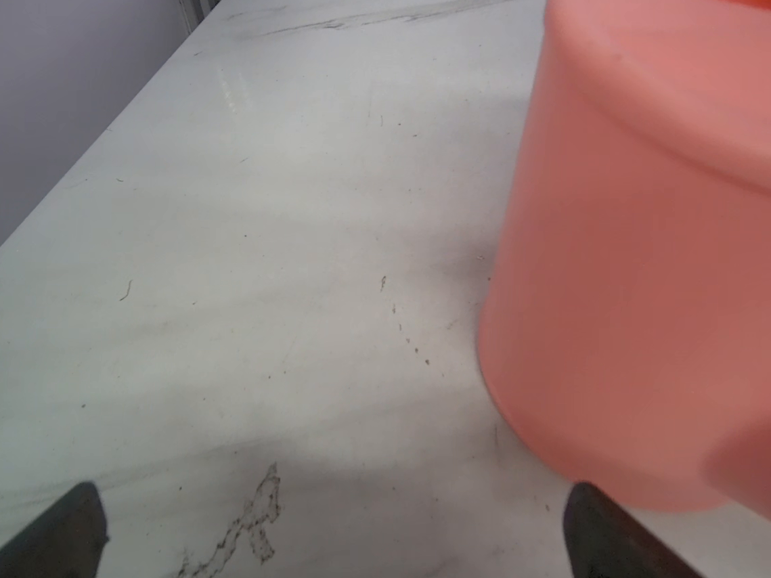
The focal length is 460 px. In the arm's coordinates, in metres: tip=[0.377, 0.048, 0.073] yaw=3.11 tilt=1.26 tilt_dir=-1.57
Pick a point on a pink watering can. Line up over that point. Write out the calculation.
Pink watering can: at (755, 202)
Where the gripper would land: (361, 577)
Offset right in the picture ≈ 0.062 m
Offset up in the picture ≈ 0.015 m
Picture right, in the arm's axes = (cos(yaw), sin(yaw)) = (cos(3.11), sin(3.11)) = (-1.000, 0.032)
Picture up, in the arm's axes = (-sin(yaw), cos(yaw)) = (-0.032, -1.000)
Move = offset right × picture right + offset up × picture up = 0.062 × (-1.000, 0.032) + 0.015 × (-0.032, -1.000) = (-0.062, -0.013) m
Target = tip + move = (0.377, 0.048) + (-0.062, -0.013) = (0.315, 0.035) m
Length of the move = √((-0.062)² + (-0.013)²) = 0.063 m
Lined up already (within 0.02 m)? 0.063 ≥ 0.02, so no
